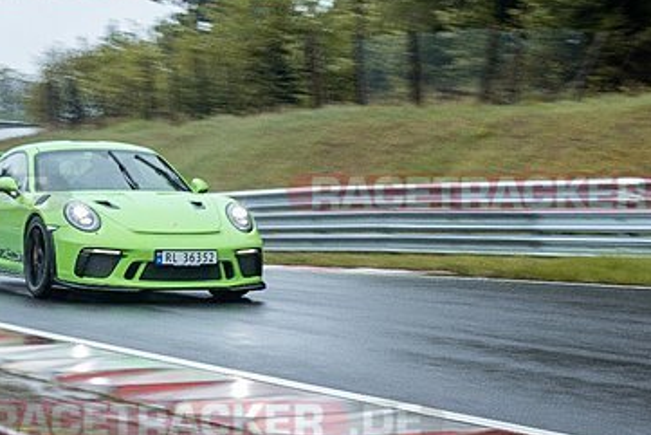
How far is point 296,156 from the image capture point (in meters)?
27.7

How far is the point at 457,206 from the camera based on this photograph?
60.0ft

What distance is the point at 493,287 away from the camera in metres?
14.0

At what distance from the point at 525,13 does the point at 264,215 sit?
15322mm

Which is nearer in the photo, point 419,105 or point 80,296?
point 80,296

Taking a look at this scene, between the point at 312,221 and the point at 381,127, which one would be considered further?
the point at 381,127

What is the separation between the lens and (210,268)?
1223 centimetres

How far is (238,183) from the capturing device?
27.7 meters

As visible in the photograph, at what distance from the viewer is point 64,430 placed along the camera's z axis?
692 centimetres

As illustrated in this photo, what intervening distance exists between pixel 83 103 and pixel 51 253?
26.9 m

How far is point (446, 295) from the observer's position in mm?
13074

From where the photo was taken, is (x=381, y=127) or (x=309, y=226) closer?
(x=309, y=226)

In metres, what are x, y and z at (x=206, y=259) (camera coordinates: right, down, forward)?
(-0.94, 0.33, 12.16)

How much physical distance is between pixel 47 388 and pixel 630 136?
15575 millimetres

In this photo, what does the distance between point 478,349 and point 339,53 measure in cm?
2381

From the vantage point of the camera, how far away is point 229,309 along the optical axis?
12.0 meters

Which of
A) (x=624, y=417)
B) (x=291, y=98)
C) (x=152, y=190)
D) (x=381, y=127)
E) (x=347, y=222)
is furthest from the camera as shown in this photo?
(x=291, y=98)

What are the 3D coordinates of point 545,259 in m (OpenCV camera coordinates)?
(2.32, 0.44, 16.68)

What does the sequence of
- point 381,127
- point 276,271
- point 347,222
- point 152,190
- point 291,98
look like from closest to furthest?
point 152,190 < point 276,271 < point 347,222 < point 381,127 < point 291,98

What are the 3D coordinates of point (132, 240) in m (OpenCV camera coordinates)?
(-1.51, 0.18, 12.06)

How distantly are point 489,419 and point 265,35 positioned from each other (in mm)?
27613

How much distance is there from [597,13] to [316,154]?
655cm

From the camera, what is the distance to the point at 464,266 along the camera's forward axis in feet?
53.7
